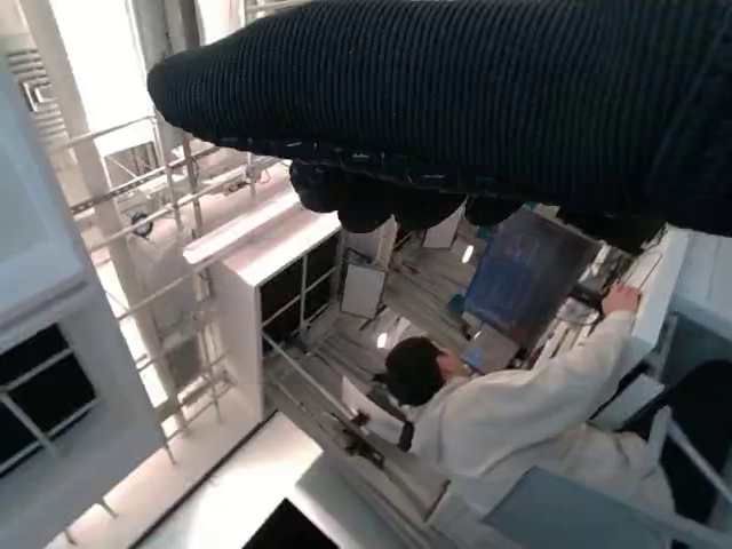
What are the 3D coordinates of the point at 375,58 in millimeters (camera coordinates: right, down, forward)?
(2, -30, 65)

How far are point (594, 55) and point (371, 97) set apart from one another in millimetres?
29

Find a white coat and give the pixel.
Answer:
(515, 418)

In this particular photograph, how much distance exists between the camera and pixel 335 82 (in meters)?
0.07

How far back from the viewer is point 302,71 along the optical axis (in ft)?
0.23

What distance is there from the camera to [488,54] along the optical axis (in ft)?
0.20

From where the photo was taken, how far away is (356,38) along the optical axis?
6.6 cm

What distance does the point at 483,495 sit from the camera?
1.10 m

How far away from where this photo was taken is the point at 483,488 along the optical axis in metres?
1.09

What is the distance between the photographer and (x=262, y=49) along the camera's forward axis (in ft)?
0.24

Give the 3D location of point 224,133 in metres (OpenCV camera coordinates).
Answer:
(-0.026, -0.025, 0.084)

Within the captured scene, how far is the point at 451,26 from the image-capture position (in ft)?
0.20

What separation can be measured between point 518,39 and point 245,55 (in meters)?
0.04

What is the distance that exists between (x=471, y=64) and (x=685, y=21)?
23mm
